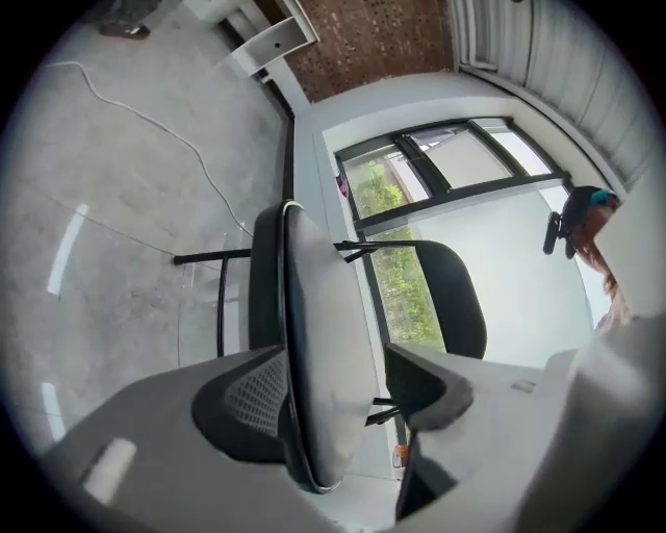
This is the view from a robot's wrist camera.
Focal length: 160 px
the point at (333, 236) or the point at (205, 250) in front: point at (205, 250)
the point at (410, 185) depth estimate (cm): 113.2
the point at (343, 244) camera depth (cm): 42.7
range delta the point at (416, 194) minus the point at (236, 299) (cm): 57.7
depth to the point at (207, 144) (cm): 46.2
